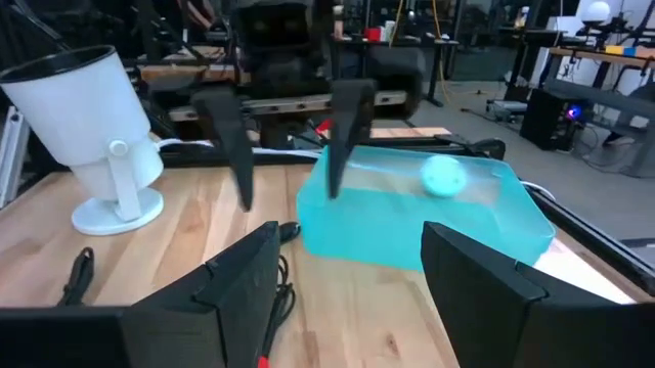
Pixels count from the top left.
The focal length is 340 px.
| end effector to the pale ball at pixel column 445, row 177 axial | 35.9 cm |
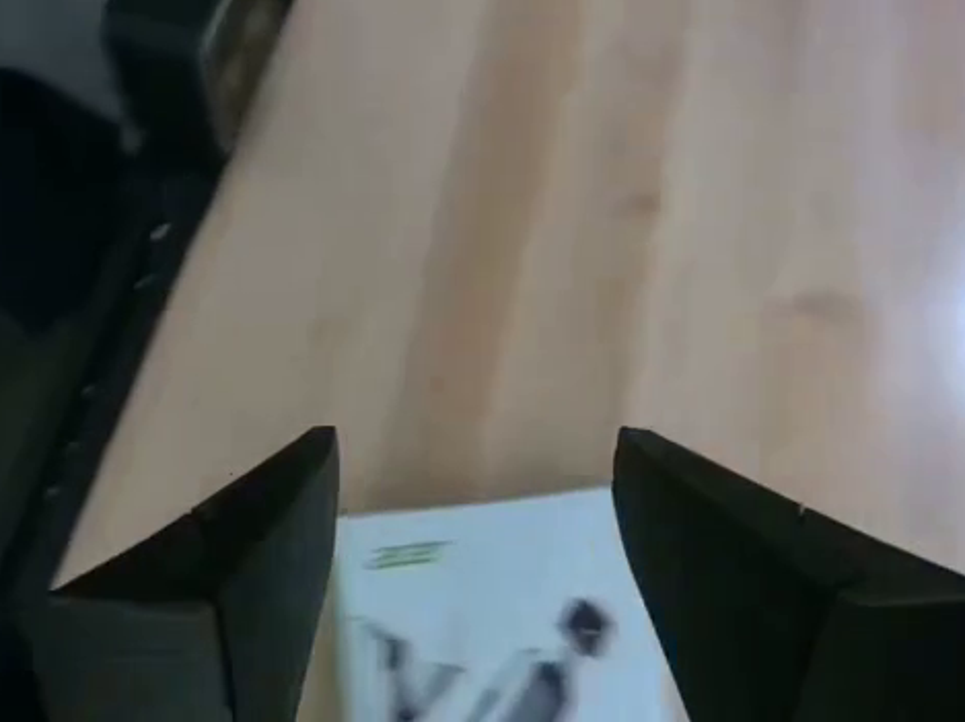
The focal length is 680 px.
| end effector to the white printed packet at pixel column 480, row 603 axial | 4.0 cm |
